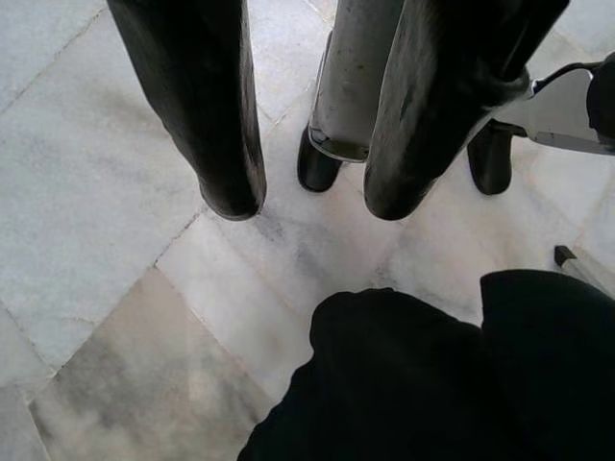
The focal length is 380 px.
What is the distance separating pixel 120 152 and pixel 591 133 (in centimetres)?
61.3

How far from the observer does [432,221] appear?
0.647 meters

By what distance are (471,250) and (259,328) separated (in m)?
0.383

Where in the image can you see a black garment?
[423, 376]

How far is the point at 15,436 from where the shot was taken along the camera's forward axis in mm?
592

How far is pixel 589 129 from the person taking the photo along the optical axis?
0.374 meters

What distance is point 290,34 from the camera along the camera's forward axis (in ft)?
1.994

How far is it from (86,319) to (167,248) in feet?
0.557

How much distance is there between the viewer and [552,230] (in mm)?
670

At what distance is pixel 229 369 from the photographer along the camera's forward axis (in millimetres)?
624

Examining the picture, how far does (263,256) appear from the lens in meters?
0.622

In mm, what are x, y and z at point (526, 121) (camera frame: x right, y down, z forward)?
(284, -149, 492)

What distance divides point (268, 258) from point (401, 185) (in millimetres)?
545

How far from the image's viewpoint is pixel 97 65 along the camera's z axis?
0.585 meters

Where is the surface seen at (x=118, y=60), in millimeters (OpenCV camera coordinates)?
(-292, -274, 588)
